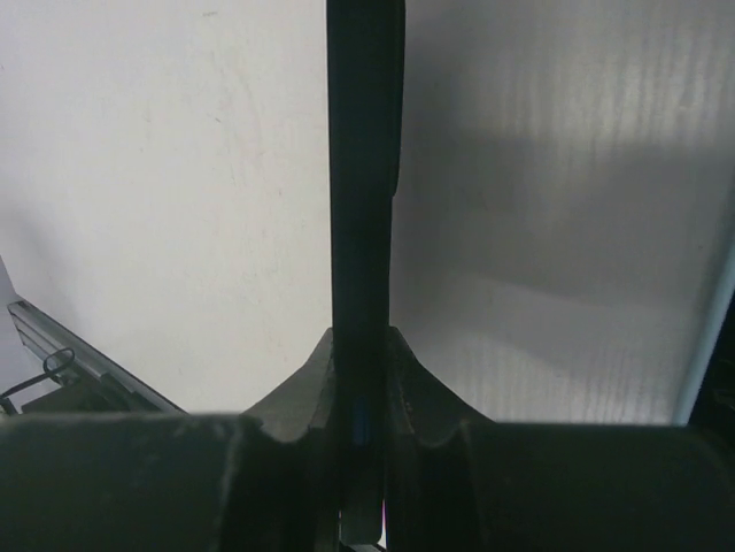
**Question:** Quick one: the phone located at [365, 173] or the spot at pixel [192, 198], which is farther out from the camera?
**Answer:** spot at pixel [192, 198]

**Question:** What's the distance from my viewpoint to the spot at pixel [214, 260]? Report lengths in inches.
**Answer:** 10.1

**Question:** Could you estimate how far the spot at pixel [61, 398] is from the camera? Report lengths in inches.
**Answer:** 19.7

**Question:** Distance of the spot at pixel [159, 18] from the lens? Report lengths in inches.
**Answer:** 8.4

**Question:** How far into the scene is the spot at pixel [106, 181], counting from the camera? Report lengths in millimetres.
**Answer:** 316

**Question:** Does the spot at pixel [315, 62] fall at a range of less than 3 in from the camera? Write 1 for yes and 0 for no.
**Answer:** 0

